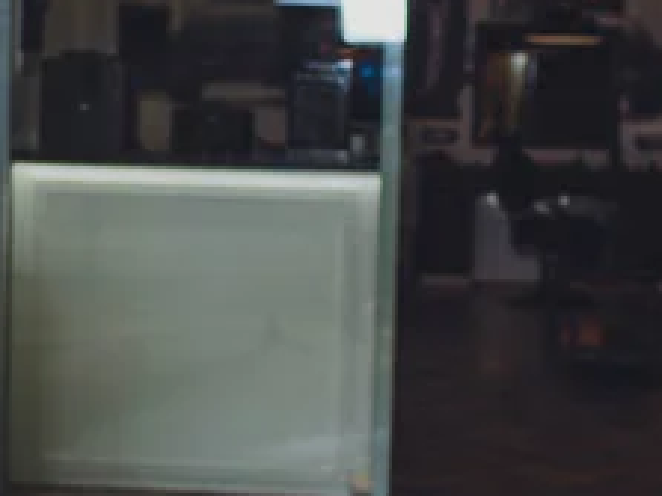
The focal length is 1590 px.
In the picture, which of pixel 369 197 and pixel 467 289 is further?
pixel 467 289

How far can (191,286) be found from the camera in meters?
4.69

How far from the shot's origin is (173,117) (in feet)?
15.2

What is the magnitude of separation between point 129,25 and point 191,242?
0.66 metres

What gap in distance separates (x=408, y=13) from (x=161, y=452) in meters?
1.49

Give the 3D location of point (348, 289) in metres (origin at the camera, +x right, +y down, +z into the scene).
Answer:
(0.05, 0.12, 4.68)

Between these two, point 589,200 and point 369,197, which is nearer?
point 369,197

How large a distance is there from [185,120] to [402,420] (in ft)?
6.14

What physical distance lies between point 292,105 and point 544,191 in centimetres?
579

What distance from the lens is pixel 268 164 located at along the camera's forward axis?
4.63 m

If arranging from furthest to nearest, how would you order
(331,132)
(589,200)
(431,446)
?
(589,200)
(431,446)
(331,132)

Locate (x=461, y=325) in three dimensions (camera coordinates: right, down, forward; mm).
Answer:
(714, 419, 8817)

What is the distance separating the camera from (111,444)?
4.72 m

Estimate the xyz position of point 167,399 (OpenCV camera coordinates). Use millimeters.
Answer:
(-480, 442, 4712)

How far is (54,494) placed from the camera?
15.4ft

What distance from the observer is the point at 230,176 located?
4.64 meters

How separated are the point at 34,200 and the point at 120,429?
28.2 inches

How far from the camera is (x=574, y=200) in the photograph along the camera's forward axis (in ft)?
33.5

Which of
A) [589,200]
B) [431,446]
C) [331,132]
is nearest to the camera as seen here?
[331,132]

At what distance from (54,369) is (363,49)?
1.30 metres

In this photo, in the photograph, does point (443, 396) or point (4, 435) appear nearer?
point (4, 435)

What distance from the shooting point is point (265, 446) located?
15.5ft

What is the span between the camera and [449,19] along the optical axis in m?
10.8
